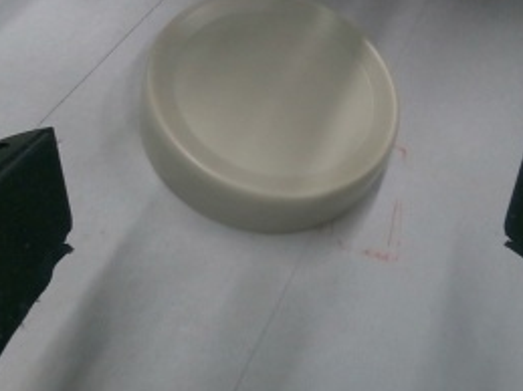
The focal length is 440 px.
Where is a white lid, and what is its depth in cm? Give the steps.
Location: (271, 119)
Endpoints: (146, 111), (396, 111)
Size in the image = 396 - 146 = 250 px
Real size ≈ 7.9 cm
Distance = focal length * real size / size in the image = 440 * 7.9 / 250 = 13.9 cm
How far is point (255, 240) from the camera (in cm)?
13.4
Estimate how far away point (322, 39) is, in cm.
15.2
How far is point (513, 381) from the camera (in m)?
0.129
